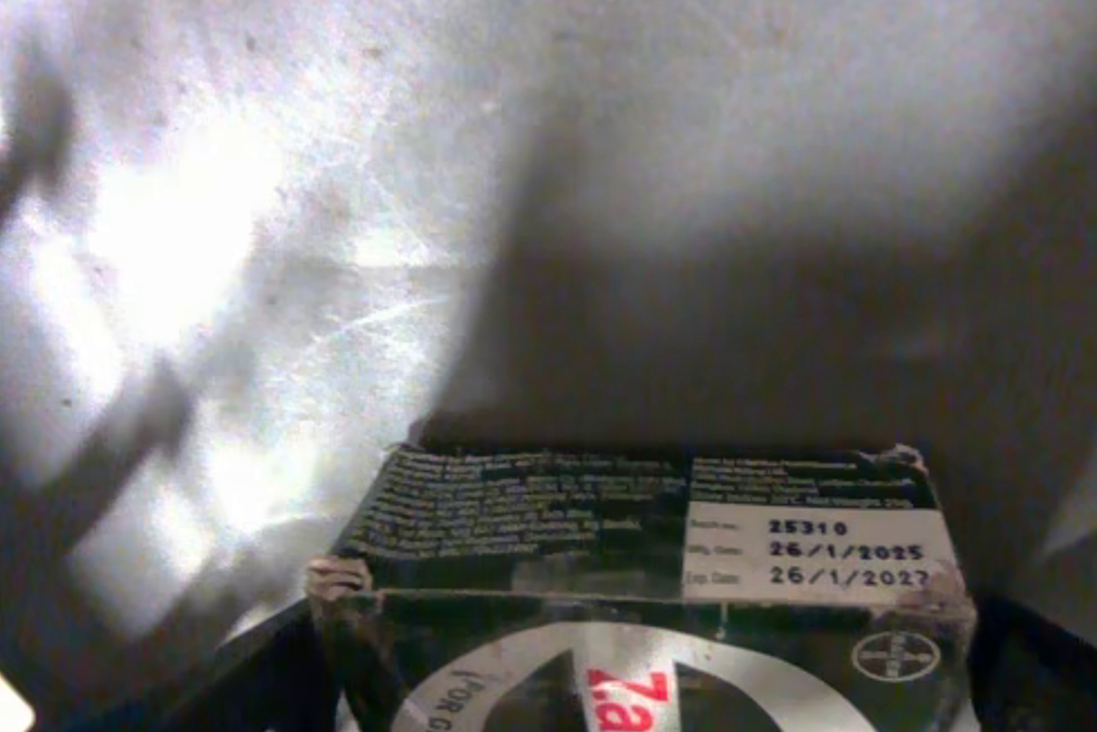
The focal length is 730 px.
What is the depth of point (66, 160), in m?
0.075
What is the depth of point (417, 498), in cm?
7.8
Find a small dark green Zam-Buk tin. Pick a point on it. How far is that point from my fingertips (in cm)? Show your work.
Where the fingertips would meet: pixel (643, 643), depth ≈ 9.5 cm
Small dark green Zam-Buk tin: pixel (616, 618), depth ≈ 6.6 cm
Ahead = object depth − fingertip depth = 6.6 − 9.5 = -2.9 cm
Right of the fingertips ≈ -0.2 cm
Down from the fingertips ≈ -1.3 cm
Distance = √(ahead² + right² + down²) = √((-2.9)² + (-0.2)² + (-1.3)²) = 3.2 cm
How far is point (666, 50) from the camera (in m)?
0.064
